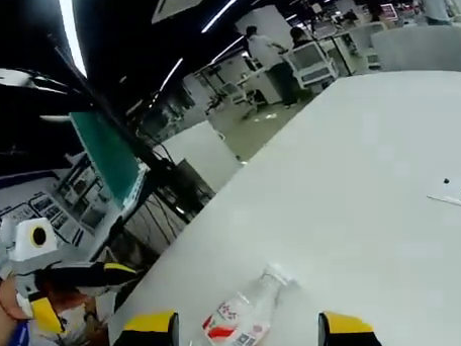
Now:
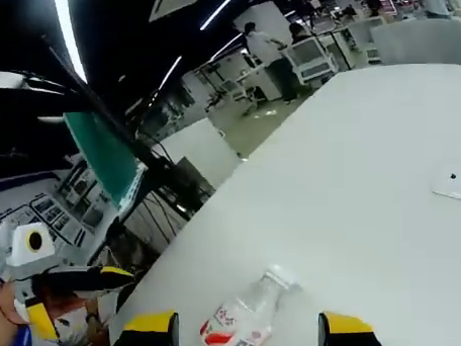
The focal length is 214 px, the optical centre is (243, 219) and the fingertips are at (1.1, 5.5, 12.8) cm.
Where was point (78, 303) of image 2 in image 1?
[80, 298]
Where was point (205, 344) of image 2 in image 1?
[208, 338]
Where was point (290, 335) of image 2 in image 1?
[289, 331]
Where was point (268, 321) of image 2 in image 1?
[268, 316]
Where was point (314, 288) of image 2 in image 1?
[312, 287]
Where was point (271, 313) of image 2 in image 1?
[270, 309]
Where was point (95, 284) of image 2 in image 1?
[98, 281]
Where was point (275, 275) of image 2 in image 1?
[275, 273]
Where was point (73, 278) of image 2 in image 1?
[76, 274]
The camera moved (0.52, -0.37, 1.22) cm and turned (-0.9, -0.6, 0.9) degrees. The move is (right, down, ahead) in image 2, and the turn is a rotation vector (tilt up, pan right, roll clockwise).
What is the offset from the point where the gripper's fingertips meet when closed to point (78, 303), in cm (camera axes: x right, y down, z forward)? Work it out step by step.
Match in image 1: (80, 298)
Lens distortion: too large to triangulate
Depth by eye ≈ 21.1 cm
Right of the camera ≈ -22.7 cm
Down from the camera ≈ 11.5 cm
Offset = (right, down, depth) - fingertips = (-22.7, 11.5, 21.1) - (1.1, 5.5, 12.8) = (-23.8, 6.0, 8.3) cm
Between the fingers? no
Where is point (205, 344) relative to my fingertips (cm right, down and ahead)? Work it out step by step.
Match in image 1: (208, 338)
Lens distortion: too large to triangulate
Depth by eye ≈ 18.1 cm
Right of the camera ≈ -3.7 cm
Down from the camera ≈ 12.2 cm
Offset = (right, down, depth) - fingertips = (-3.7, 12.2, 18.1) - (1.1, 5.5, 12.8) = (-4.8, 6.7, 5.3) cm
Between the fingers? no
